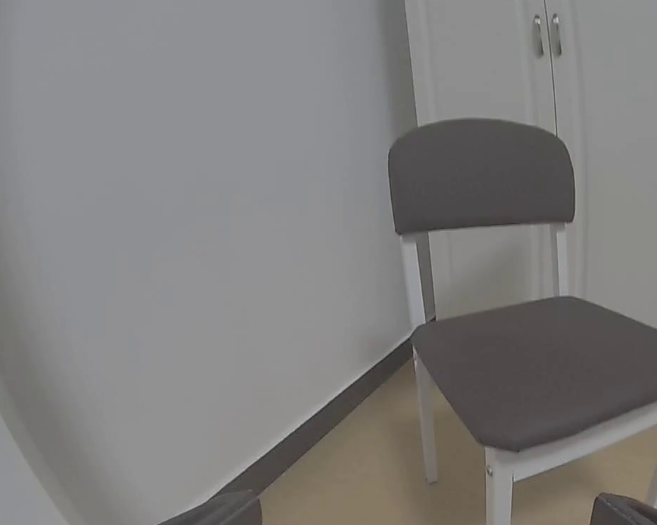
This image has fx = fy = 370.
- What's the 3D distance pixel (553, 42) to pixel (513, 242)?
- 54.3 centimetres.
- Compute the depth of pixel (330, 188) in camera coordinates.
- 109.2 centimetres.
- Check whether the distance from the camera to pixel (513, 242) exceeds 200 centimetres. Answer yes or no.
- No.
